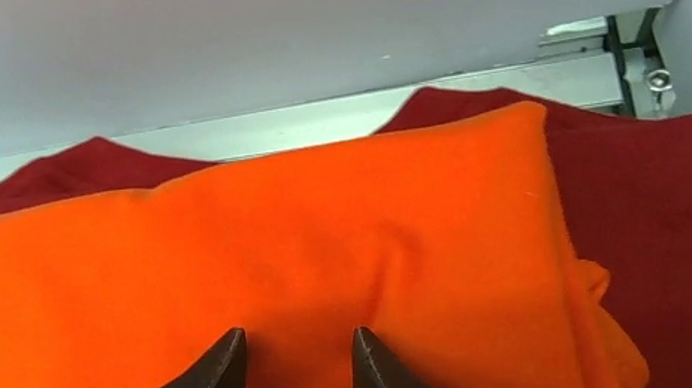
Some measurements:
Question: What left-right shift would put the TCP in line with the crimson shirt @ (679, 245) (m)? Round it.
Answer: 0.10 metres to the right

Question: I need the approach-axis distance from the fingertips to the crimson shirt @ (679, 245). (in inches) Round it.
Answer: 1 inch

